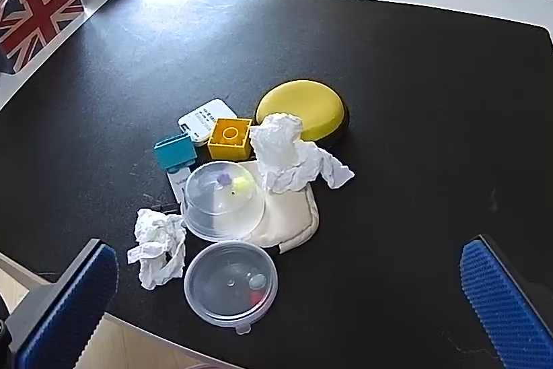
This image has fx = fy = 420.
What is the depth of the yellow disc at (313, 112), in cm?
36.8
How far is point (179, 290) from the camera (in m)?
0.269
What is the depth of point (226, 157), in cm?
33.7
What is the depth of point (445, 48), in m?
0.427
